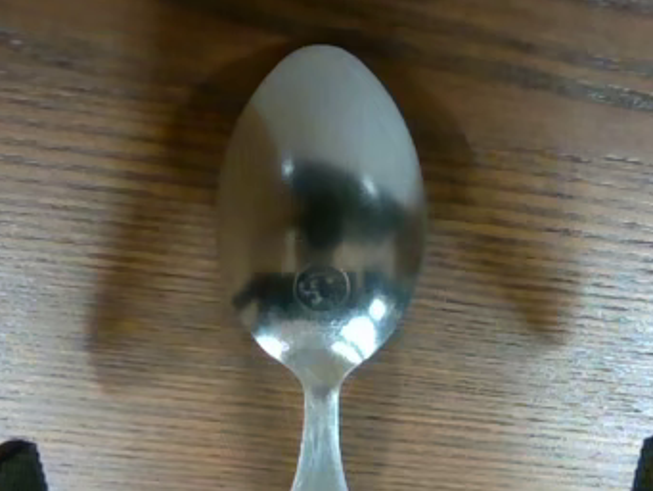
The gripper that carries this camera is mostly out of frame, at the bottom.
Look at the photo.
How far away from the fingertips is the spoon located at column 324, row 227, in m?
It's 0.040 meters.
